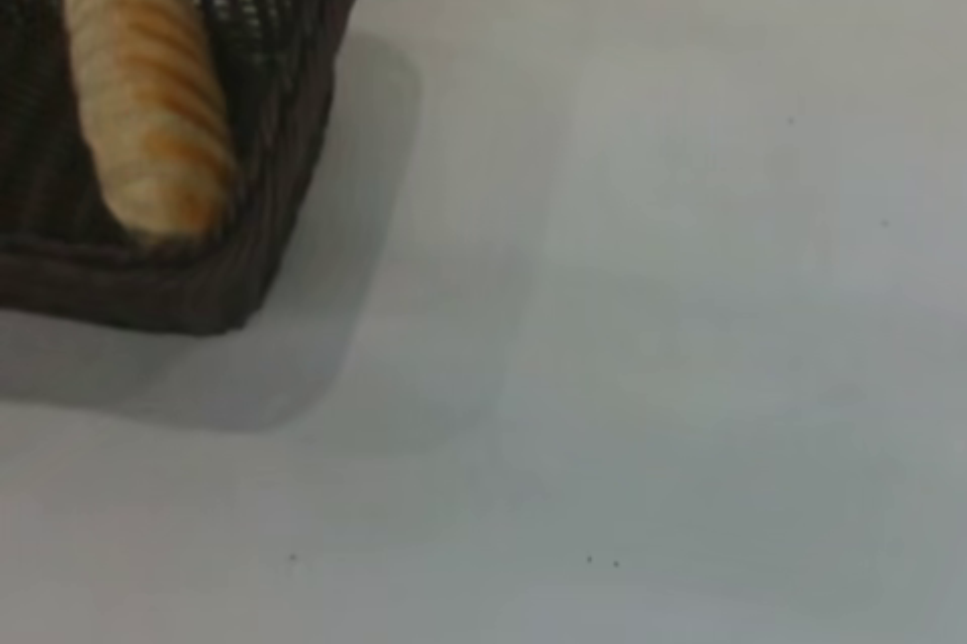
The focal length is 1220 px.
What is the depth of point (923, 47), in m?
0.56
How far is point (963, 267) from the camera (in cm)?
50.8
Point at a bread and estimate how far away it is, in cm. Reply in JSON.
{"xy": [150, 97], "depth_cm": 43.2}
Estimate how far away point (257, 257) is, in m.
0.43
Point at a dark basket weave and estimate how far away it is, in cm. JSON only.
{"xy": [69, 263], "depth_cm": 38.2}
